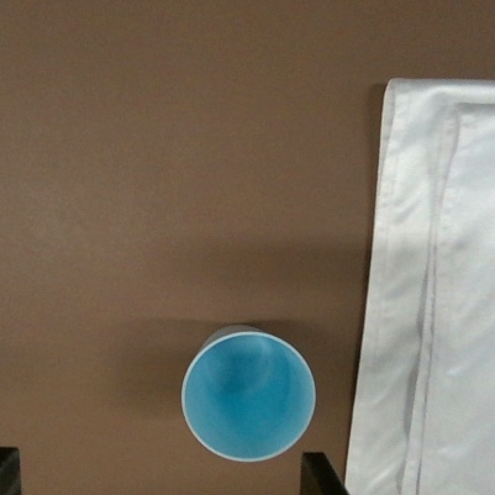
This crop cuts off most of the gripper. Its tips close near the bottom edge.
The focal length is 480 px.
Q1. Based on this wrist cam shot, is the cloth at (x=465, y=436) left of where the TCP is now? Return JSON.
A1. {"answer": false}

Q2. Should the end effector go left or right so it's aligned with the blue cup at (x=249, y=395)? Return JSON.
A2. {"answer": "right"}

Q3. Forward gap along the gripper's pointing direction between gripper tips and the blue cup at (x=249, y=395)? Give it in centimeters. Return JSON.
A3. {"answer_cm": 18.6}

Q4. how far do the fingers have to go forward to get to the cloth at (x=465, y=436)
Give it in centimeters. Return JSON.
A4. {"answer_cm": 18.6}

